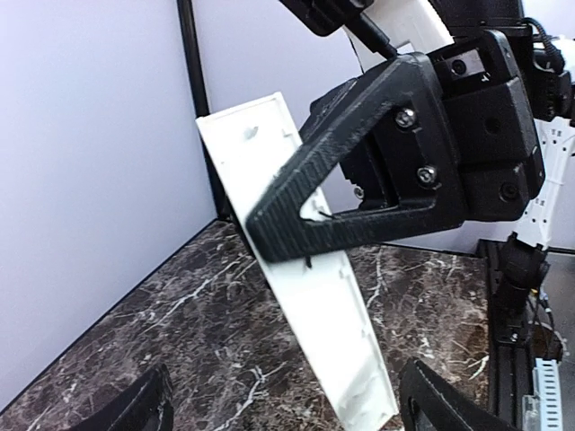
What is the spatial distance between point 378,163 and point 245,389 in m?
0.405

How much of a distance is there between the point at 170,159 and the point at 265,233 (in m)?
0.729

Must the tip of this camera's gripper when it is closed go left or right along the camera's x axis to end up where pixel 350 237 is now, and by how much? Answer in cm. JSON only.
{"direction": "right", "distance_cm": 2.0}

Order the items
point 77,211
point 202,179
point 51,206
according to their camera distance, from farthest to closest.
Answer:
point 202,179 > point 77,211 > point 51,206

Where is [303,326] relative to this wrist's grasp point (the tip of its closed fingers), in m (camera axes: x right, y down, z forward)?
(0.005, -0.018, 0.004)

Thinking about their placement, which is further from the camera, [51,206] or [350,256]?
[350,256]

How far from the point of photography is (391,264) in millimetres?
609

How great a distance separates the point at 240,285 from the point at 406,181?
0.547 metres

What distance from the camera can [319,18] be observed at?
4.14 inches

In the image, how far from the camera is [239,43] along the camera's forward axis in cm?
67.3

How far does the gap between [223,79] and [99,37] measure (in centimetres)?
34.3

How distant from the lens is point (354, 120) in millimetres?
90

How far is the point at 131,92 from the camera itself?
0.603 meters

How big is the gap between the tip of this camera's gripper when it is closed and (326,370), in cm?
1.7

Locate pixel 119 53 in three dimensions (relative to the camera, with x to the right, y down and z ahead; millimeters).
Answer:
(-354, -359, 548)

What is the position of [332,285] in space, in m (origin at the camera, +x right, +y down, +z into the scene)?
(0.018, 0.023, 0.102)

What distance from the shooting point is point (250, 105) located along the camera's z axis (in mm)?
91

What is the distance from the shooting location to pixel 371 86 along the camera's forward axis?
0.293 feet

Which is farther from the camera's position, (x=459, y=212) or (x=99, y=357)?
(x=99, y=357)

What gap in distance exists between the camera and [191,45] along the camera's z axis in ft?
2.329

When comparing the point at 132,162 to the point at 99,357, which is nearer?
the point at 99,357

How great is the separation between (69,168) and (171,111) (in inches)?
12.27

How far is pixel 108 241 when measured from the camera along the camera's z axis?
599 mm

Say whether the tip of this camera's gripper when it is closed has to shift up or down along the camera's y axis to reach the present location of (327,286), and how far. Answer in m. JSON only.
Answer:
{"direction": "up", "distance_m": 0.031}

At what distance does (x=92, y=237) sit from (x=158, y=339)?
0.255m

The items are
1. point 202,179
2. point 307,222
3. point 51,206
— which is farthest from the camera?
point 202,179

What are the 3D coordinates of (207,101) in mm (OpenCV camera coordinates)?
(-201, -320, 803)
